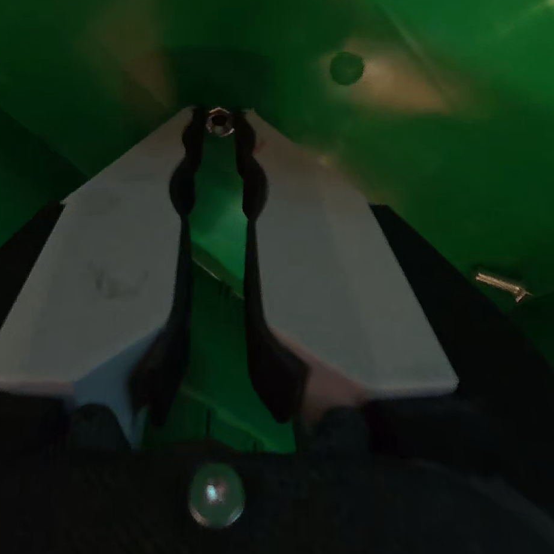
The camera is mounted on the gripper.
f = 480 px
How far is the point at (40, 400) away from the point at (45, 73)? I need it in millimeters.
~112 mm
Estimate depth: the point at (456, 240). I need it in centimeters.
19.1 cm.
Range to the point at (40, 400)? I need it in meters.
Looks like 0.065 m.
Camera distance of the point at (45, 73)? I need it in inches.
About 5.2 in from the camera.
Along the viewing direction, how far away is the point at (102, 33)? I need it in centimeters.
Somewhere near 12.4 cm.
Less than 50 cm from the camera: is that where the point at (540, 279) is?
yes
